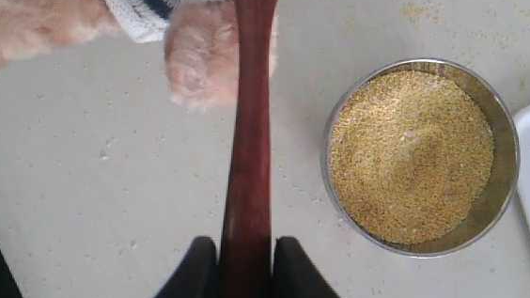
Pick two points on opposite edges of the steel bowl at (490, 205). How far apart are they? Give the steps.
Physical size ≈ 13.6 cm
Edges: (369, 75), (474, 241)
Size in the image = √((474 − 369)² + (241 − 75)²) = 196 px
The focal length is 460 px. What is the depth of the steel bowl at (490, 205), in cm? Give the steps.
Distance from the camera = focal length × physical size ÷ size in the image = 460 × 13.6 ÷ 196 = 31.9 cm
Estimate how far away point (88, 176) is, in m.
0.365
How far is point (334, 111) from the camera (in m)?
0.327
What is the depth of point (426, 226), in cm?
34.6
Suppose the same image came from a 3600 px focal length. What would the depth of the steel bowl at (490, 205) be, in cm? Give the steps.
Distance from the camera = focal length × physical size ÷ size in the image = 3600 × 13.6 ÷ 196 = 249.8 cm
